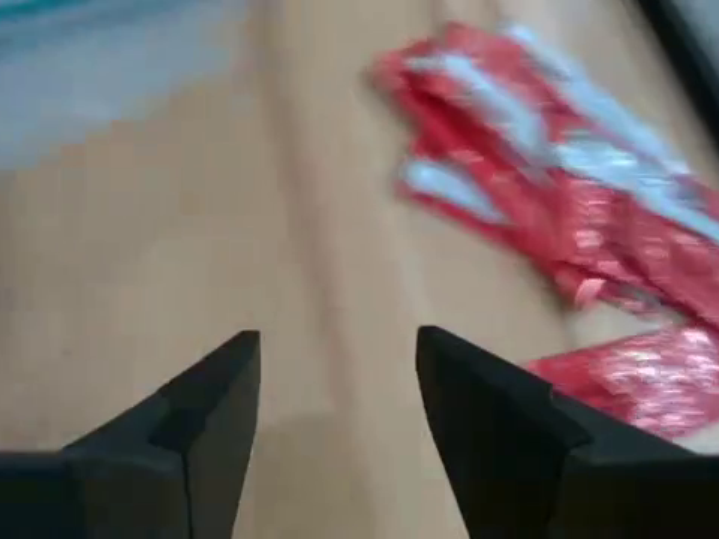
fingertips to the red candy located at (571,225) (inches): 7.4
